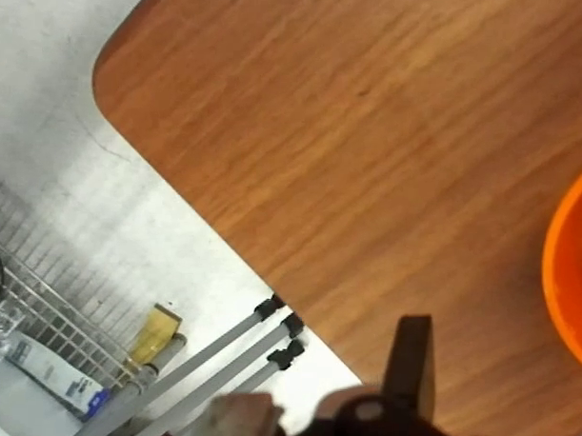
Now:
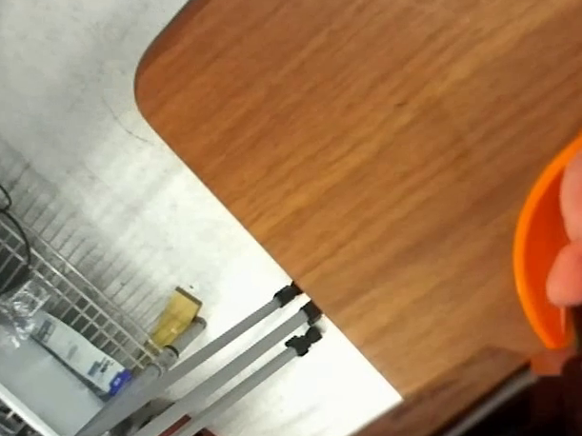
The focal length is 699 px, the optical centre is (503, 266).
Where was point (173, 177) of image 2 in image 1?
[150, 192]
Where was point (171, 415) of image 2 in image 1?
[151, 433]
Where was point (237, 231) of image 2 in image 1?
[216, 246]
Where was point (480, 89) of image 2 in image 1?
[442, 75]
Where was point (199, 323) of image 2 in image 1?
[179, 339]
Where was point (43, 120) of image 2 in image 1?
[15, 137]
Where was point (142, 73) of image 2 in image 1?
[100, 69]
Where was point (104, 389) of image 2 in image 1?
[82, 410]
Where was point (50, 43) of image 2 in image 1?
[20, 59]
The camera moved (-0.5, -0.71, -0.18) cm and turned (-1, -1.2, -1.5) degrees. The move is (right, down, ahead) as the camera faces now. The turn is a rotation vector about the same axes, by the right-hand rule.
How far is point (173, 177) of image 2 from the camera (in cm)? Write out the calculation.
Same point in image 1: (150, 192)
Lens distortion: small
Without the rotation = (150, 192) rotated by (1, 1.2, 1.5) degrees = (170, 172)
Shift in y = 172 - 177 = -5 px, too small to triangulate
Estimated depth ≈ 109.2 cm
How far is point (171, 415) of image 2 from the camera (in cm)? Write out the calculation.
Same point in image 1: (151, 433)
Lens distortion: small
Without the rotation = (151, 433) rotated by (1, 1.2, 1.5) degrees = (166, 410)
Shift in x = 166 - 171 = -5 px, too small to triangulate
Estimated depth ≈ 99.2 cm
